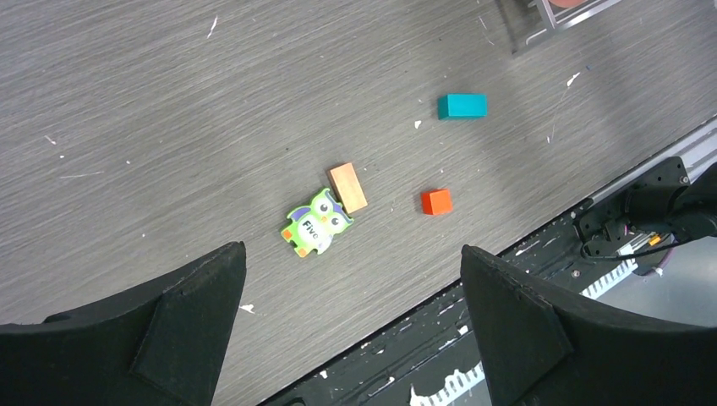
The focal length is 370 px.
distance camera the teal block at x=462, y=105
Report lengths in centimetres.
41.5 cm.
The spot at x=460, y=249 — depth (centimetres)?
Looks like 44.8 cm.
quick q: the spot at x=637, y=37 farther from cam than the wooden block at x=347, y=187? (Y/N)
Y
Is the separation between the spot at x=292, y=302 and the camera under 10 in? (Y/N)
N
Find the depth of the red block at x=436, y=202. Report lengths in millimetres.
The camera is 411 mm from the red block at x=436, y=202.
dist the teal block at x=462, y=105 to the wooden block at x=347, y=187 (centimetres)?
Roughly 16.4 cm in a straight line.
